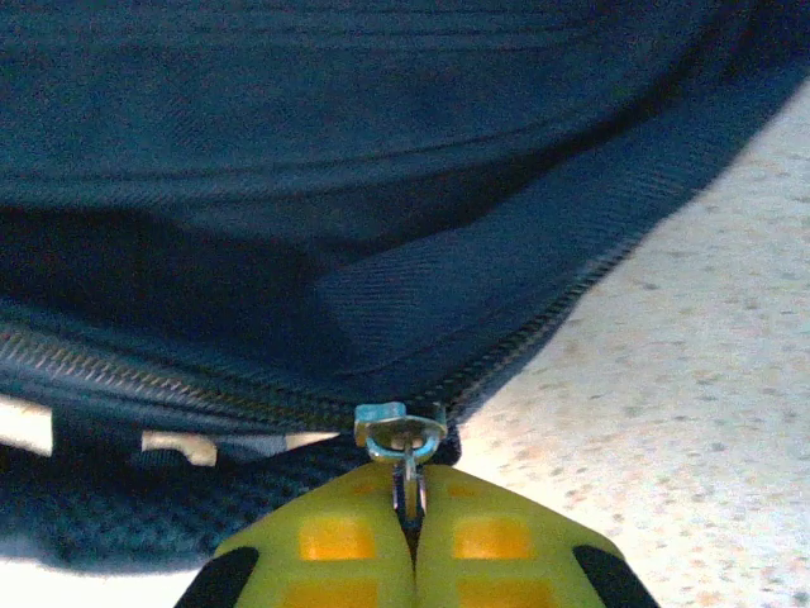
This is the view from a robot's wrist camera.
**Question:** Along the approach axis only, how far from the fingertips to the bag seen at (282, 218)?
**Answer:** I'd say 8.5 centimeters.

**Question:** Is the bag left or right of the gripper, and by how much?
**Answer:** 4.1 centimeters left or so.

